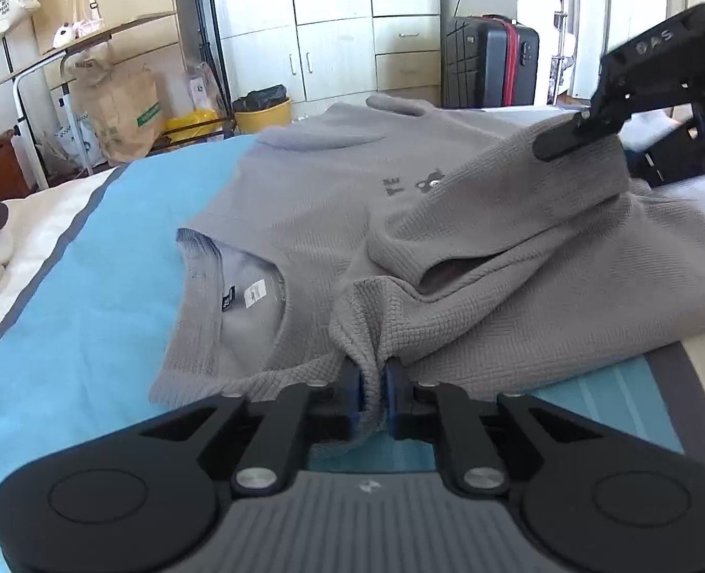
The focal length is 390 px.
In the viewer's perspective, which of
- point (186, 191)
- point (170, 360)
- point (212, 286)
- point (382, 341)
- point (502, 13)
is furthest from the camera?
point (502, 13)

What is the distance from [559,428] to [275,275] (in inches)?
7.39

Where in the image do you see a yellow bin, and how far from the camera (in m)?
[263,109], 1.246 m

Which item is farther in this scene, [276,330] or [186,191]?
[186,191]

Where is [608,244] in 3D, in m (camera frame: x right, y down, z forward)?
(0.154, -0.025, 0.196)

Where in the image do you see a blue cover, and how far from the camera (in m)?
[92,291], 0.266 m

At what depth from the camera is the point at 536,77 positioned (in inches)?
38.66

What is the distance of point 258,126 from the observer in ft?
4.20

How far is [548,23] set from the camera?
38.63 inches

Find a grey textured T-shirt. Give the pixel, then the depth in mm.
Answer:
[310,224], 281 mm

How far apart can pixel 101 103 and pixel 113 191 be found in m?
1.00

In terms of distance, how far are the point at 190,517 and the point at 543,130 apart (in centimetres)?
21.3

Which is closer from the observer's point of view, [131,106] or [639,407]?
[639,407]

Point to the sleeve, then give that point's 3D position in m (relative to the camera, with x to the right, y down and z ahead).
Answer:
[518, 198], at (0.090, -0.048, 0.195)

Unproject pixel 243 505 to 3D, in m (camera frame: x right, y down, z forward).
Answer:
(-0.018, 0.035, 0.054)

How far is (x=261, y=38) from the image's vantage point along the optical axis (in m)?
1.35

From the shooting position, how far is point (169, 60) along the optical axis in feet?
4.47

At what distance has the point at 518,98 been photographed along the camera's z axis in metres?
1.00

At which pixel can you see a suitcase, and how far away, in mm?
[492,57], 923 mm

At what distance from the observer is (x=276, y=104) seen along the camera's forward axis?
1.28 meters

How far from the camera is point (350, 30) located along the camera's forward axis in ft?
4.69

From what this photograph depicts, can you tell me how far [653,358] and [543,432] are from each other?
0.16 metres
